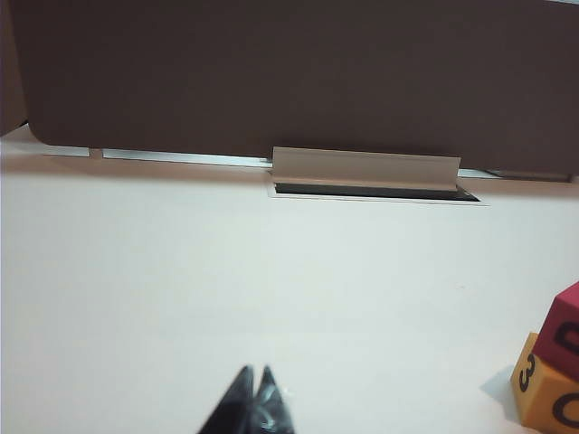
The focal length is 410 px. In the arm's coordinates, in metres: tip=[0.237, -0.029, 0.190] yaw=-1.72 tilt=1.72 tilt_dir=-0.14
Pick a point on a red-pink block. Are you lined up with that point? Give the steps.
Red-pink block: at (555, 347)
Where the gripper would land if lowered straight down: below the picture
Gap right in the picture ≈ 0.200 m
Gap up in the picture ≈ 0.167 m
Picture right, in the arm's axes = (cos(yaw), sin(yaw)) = (cos(-1.72), sin(-1.72)) = (-0.149, -0.989)
Picture up, in the arm's axes = (-sin(yaw), cos(yaw)) = (0.989, -0.149)
Move = gap right · picture right + gap up · picture up = 0.200 · (-0.149, -0.989) + 0.167 · (0.989, -0.149) = (0.135, -0.223) m
Goal = tip + move = (0.237, -0.029) + (0.135, -0.223) = (0.372, -0.252) m
Distance to move = √(0.135² + (-0.223)²) = 0.261 m
Lined up (within 0.02 m)? 0.261 ≥ 0.02, so no
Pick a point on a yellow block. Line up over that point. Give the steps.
Yellow block: at (545, 393)
Where the gripper would land if lowered straight down: below the picture
Gap right in the picture ≈ 0.196 m
Gap up in the picture ≈ 0.155 m
Picture right, in the arm's axes = (cos(yaw), sin(yaw)) = (cos(-1.72), sin(-1.72)) = (-0.149, -0.989)
Picture up, in the arm's axes = (-sin(yaw), cos(yaw)) = (0.989, -0.149)
Move = gap right · picture right + gap up · picture up = 0.196 · (-0.149, -0.989) + 0.155 · (0.989, -0.149) = (0.124, -0.217) m
Goal = tip + move = (0.237, -0.029) + (0.124, -0.217) = (0.361, -0.246) m
Distance to move = √(0.124² + (-0.217)²) = 0.250 m
Lined up already (within 0.02 m)? 0.250 ≥ 0.02, so no
